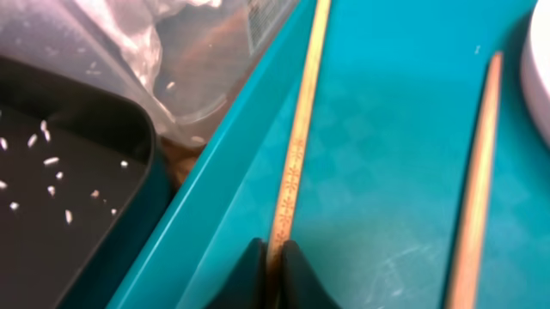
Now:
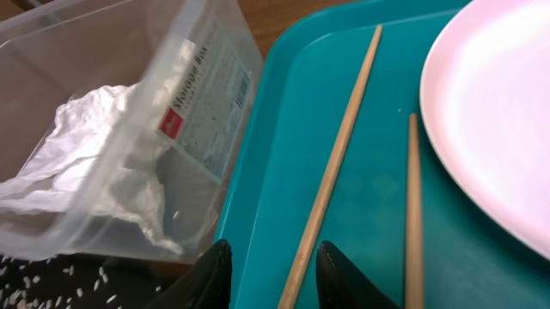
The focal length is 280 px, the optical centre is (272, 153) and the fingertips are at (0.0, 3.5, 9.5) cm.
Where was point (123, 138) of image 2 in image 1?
out of view
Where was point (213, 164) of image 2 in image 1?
[256, 21]
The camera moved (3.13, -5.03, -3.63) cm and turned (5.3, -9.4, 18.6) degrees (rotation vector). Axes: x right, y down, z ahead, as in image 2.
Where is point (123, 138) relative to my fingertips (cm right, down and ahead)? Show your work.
In image 1: out of view, so can't triangulate
Depth by eye ≈ 11.2 cm
Right of the camera = (x − centre x) × depth / focal length = (123 − 272) × 11.2 / 280 = -6.0 cm
Down from the camera = (y − centre y) × depth / focal length = (138 − 153) × 11.2 / 280 = -0.6 cm
Offset = (right, down, depth) − fingertips = (-6.0, -0.6, 11.2) − (0.0, 3.5, 9.5) = (-6.0, -4.1, 1.7) cm
Would closing now pinch that exact spot? no
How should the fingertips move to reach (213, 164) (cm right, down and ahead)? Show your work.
In image 1: (256, 21)
Lens distortion: small
With the camera's turn undone = (256, 21) rotated by (-5.3, 9.4, -18.6) degrees = (266, 56)
Disparity in y = 56 − 164 = -108 px
Pixels from centre = 56 − 153 = -97 px
Depth = (focal length × move down − pixels from centre × move ahead) / disparity = (280 × (-5.03) − (-97) × (-3.63)) / (-108) = (-1408.4 − 352.11) / (-108) = -1760.51 / (-108) = 16.3 cm
Right of the camera = (x − centre x) × depth / focal length = (213 − 272) × 16.3 / 280 = -3.4 cm
Down from the camera = (y − centre y) × depth / focal length = (164 − 153) × 16.3 / 280 = 0.6 cm
Offset = (right, down, depth) − fingertips = (-3.4, 0.6, 16.3) − (0.0, 3.5, 9.5) = (-3.4, -2.9, 6.8) cm
Would closing now pinch that exact spot? no
